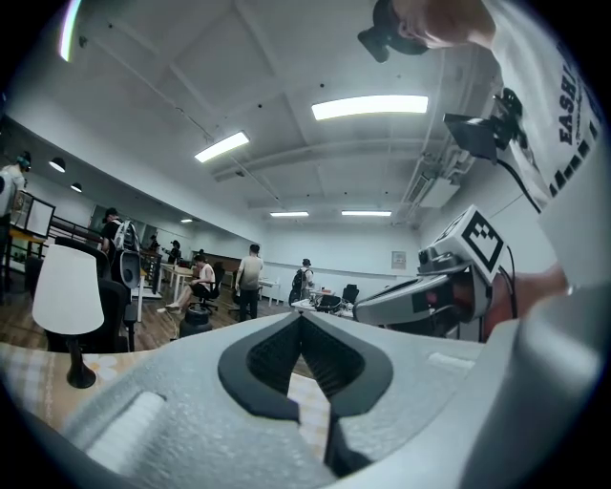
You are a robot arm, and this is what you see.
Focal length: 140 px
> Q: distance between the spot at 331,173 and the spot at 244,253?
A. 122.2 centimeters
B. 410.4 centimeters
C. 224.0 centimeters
B.
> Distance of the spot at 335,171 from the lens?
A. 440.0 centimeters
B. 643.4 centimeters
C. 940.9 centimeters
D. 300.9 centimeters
D.
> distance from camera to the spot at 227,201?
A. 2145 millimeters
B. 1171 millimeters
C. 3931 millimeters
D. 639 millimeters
C.
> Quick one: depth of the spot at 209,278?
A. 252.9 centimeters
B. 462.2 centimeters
A.
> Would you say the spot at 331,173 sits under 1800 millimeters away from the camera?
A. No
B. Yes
A.
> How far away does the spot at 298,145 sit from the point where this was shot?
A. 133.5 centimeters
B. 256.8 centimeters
B.
